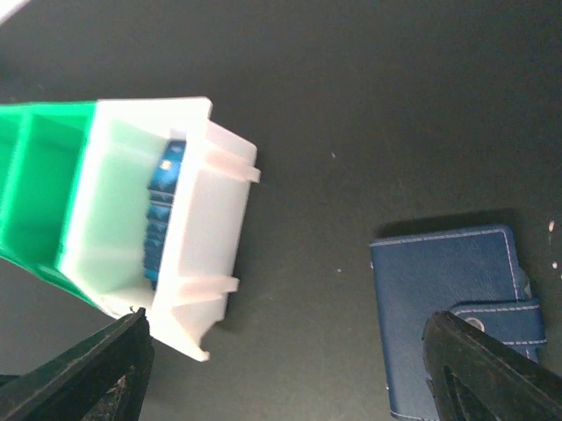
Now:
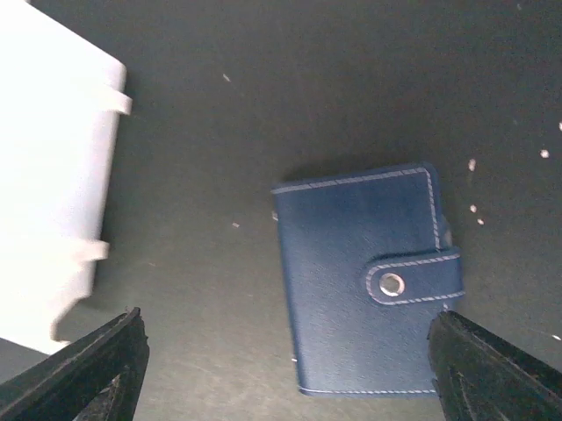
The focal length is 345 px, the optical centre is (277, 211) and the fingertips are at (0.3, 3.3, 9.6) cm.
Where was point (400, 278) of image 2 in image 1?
[481, 322]
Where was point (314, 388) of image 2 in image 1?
[404, 414]
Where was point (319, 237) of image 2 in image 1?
[409, 283]
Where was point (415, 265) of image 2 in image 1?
[495, 312]
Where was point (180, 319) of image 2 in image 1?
[292, 345]
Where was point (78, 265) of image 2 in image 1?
[216, 295]
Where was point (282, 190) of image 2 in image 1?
[377, 244]
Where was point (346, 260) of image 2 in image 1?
[432, 304]
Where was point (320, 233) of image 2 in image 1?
[409, 280]
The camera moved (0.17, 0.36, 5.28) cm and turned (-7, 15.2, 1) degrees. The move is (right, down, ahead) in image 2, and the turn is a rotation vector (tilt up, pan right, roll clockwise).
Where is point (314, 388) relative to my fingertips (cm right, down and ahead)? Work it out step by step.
In image 1: (404, 414)
Lens distortion: small
With the camera's turn undone = (404, 414) rotated by (7, -15.2, -1) degrees = (306, 350)
Shift in y = 350 - 388 = -38 px
Pixels from centre = 350 - 211 = 139 px
Depth = (focal length · move down - pixels from centre · move ahead) / shift = (345 · 0.36 - 139 · 5.28) / (-38) = (124.2 - 733.92) / (-38) = -609.72 / (-38) = 16.0 cm
Right of the camera ≈ 1.8 cm
Down from the camera ≈ 8.3 cm
From the fingertips = (right, down, depth) - fingertips = (1.8, 8.3, 16.0) - (0.3, 3.3, 9.6) = (1.5, 5.0, 6.4) cm
Between the fingers? no
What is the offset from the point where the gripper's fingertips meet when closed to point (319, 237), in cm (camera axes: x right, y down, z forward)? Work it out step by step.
In image 1: (409, 283)
Lens distortion: small
With the camera's turn undone = (409, 283) rotated by (7, -15.2, -1) degrees = (311, 235)
Shift in x = 311 - 319 = -8 px, too small to triangulate
Depth ≈ 16.6 cm
Right of the camera = (x - centre x) · depth / focal length = (319 - 277) · 16.6 / 345 = 2.0 cm
Down from the camera = (y - centre y) · depth / focal length = (237 - 211) · 16.6 / 345 = 1.3 cm
From the fingertips = (right, down, depth) - fingertips = (2.0, 1.3, 16.6) - (0.3, 3.3, 9.6) = (1.7, -2.0, 7.0) cm
Between the fingers? no
